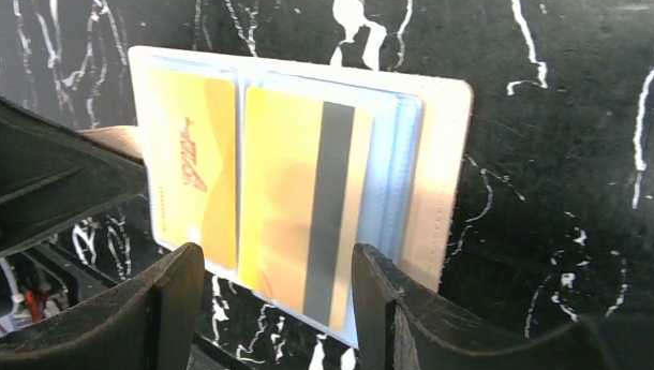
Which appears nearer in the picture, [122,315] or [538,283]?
[122,315]

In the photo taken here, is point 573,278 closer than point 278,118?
Yes

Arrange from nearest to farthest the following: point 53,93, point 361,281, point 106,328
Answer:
point 106,328 < point 361,281 < point 53,93

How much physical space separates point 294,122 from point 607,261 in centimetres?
10.7

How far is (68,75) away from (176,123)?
0.359 ft

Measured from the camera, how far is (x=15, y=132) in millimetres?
183

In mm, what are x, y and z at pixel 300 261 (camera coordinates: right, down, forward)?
(-11, 31, 186)

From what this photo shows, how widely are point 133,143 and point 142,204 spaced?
0.04m

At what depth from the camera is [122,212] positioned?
26.9cm

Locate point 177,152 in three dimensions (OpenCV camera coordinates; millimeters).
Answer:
(-69, -15, 210)

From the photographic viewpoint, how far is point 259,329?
22.3 cm

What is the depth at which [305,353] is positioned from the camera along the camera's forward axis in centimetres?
21.0

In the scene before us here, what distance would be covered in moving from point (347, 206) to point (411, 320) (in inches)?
3.45

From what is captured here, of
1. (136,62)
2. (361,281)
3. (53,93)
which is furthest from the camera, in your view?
(53,93)

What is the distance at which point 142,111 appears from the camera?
21.7 cm

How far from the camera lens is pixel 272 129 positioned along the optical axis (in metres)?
0.18

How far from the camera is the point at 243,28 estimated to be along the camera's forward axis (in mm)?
182

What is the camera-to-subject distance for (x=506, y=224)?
0.474 feet

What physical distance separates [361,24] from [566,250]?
0.09 m

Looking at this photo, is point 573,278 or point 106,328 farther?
point 573,278

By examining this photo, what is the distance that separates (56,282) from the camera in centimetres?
34.0

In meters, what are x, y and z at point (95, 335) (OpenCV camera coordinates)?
(-0.037, 0.024, 0.072)

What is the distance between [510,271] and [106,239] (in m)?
0.24
